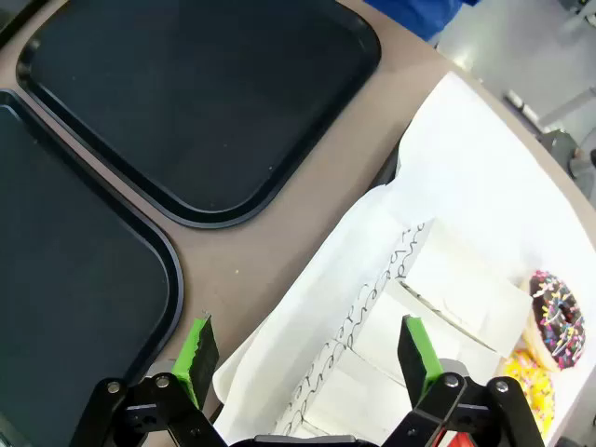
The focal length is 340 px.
Q: So how much further back is pixel (204,17) than pixel (518,334), then?
(1) 3.7 centimeters (2) 7.0 centimeters (3) 2.0 centimeters
A: 2
Q: Would you say pixel (333,138) lies more than 20 centimeters from where the camera is?
(1) Yes (2) No
A: 1
Q: In terms of distance from the camera, does pixel (58,209) exceed pixel (564,221)?
(1) Yes (2) No
A: 2
Q: Find the distance between pixel (431,170) and the camera.
(1) 45.2 centimeters (2) 25.7 centimeters
A: 2
Q: What's the camera depth reading for pixel (45,210)?
(1) 23.4 centimeters (2) 35.5 centimeters
A: 1
